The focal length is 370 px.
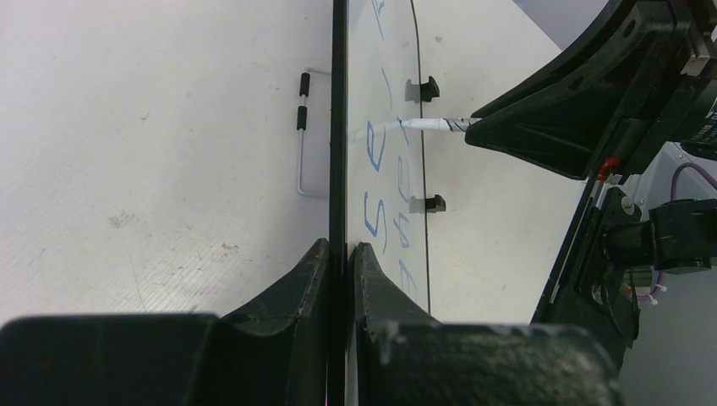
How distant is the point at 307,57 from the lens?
17.09 inches

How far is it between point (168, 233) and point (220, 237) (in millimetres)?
46

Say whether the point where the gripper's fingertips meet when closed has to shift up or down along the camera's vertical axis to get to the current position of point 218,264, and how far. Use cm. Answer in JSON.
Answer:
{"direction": "down", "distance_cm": 3.8}

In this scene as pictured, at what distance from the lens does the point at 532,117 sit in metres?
0.225

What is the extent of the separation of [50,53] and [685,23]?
0.471 meters

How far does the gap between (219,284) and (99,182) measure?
14.3 centimetres

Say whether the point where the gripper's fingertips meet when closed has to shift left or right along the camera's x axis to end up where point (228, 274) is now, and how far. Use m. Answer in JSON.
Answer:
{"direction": "left", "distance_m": 0.118}

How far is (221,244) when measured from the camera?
35.6cm

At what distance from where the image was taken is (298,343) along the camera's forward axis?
59 mm

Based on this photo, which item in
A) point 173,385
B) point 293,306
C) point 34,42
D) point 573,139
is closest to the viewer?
point 173,385

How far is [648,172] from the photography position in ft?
2.042

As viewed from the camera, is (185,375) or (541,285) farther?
(541,285)

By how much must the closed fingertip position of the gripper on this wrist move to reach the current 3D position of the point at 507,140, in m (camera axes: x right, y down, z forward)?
(0.107, -0.062, 0.097)

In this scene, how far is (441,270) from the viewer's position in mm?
437

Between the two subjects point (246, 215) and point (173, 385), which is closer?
point (173, 385)

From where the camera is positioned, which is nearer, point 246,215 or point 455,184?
point 246,215

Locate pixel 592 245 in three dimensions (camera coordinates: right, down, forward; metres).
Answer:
(0.342, 0.055, 0.526)

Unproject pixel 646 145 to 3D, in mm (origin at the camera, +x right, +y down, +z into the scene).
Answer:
(158, -34, 196)

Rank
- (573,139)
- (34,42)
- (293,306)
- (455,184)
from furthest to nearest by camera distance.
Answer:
1. (455,184)
2. (34,42)
3. (573,139)
4. (293,306)

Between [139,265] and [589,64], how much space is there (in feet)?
1.217

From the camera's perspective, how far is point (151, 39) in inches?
14.72

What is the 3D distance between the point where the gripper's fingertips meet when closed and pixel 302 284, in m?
0.055

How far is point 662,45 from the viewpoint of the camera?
16.5 cm

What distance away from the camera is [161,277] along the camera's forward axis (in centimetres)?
33.2

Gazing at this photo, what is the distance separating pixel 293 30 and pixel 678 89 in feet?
1.257

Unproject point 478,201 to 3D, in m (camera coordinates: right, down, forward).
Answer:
(0.159, -0.008, 0.478)

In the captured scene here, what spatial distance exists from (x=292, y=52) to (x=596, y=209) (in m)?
0.492
